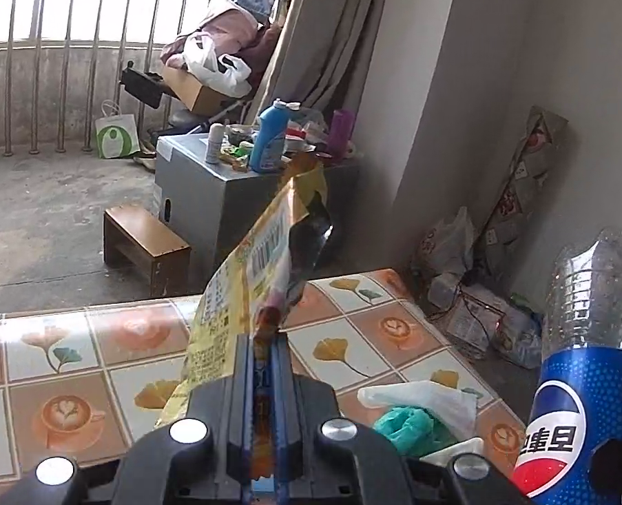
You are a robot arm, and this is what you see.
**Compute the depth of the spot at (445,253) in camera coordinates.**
approximately 1.57 metres

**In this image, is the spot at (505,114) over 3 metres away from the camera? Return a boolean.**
false

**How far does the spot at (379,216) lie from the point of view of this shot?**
approximately 1.49 metres

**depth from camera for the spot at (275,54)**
approximately 1.32 metres

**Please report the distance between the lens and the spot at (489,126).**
approximately 1.57 metres

